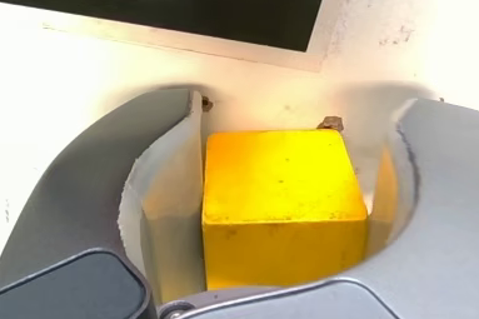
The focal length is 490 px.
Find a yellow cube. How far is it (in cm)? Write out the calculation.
Pixel: (285, 212)
Edge pixels: (203, 212), (363, 203)
Apparent span = sqrt((363 - 203)^2 + (212 - 203)^2) = 160 px
True span ≈ 3.6 cm
Depth = focal length * true span / apparent span = 490 * 3.6 / 160 = 11.0 cm
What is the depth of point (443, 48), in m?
0.119
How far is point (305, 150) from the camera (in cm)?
12.5
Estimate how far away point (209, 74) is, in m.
0.128
